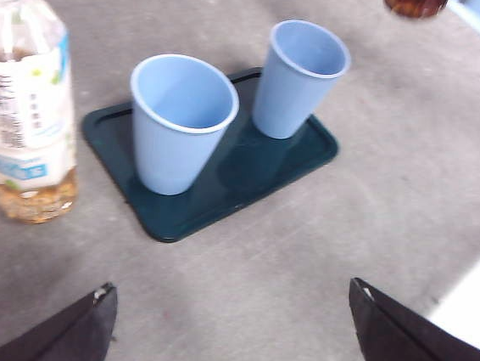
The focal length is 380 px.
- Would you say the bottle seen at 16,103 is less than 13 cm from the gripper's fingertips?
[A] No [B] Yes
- A
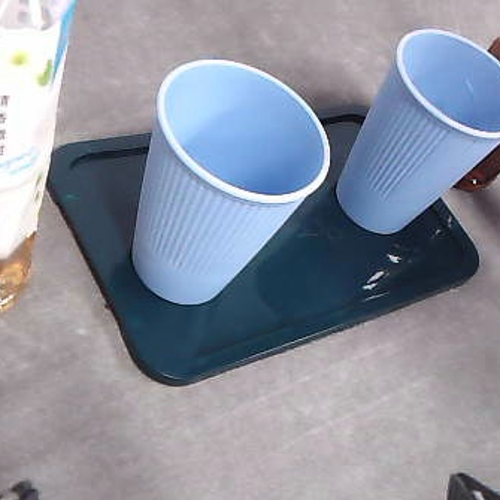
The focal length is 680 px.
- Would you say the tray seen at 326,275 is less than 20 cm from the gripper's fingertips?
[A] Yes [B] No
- B
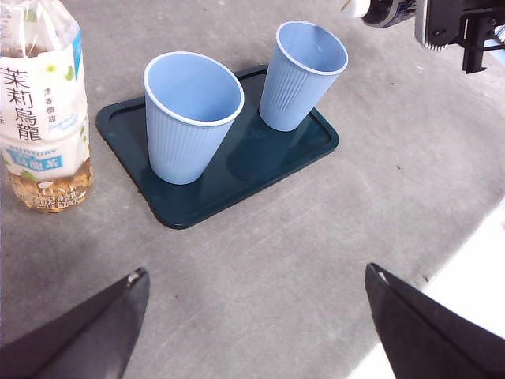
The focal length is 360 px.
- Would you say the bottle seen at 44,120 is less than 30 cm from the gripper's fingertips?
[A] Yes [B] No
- A
